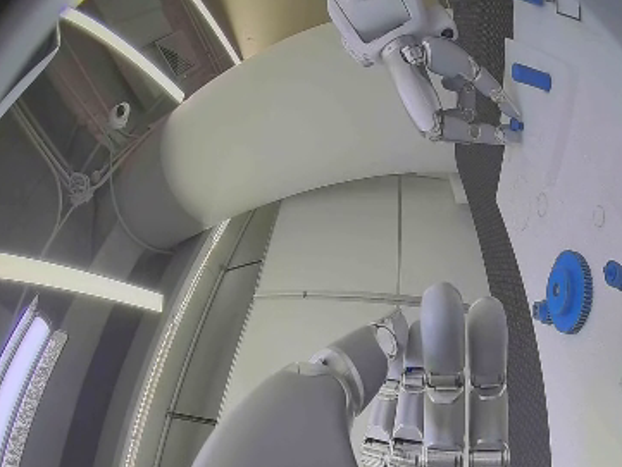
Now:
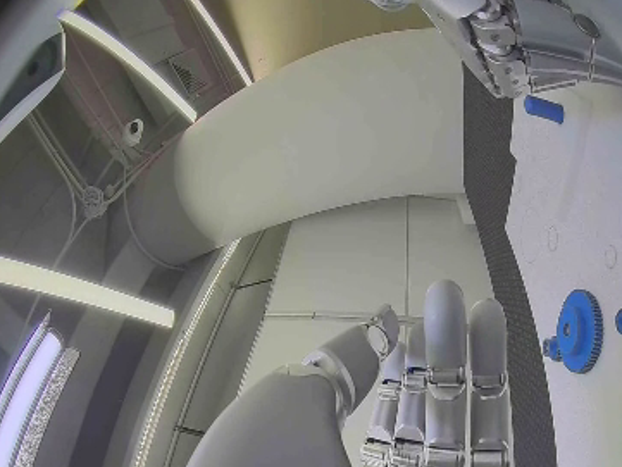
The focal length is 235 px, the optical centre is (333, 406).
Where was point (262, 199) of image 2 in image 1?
[252, 178]
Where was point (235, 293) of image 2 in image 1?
[224, 275]
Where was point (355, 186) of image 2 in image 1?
[346, 165]
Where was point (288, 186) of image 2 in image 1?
[278, 166]
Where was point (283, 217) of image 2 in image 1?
[273, 197]
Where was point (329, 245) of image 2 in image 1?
[320, 224]
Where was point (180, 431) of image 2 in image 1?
[172, 418]
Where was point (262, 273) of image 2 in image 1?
[252, 254]
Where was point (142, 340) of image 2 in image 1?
[131, 325]
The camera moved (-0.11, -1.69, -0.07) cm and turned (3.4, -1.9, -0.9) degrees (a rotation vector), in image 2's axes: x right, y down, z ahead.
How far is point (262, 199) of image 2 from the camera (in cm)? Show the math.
Same point in image 1: (252, 178)
Lens distortion: too large to triangulate
Estimated depth ≈ 131.2 cm
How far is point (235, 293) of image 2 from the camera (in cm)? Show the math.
Same point in image 1: (224, 275)
Lens distortion: too large to triangulate
Estimated depth ≈ 209.3 cm
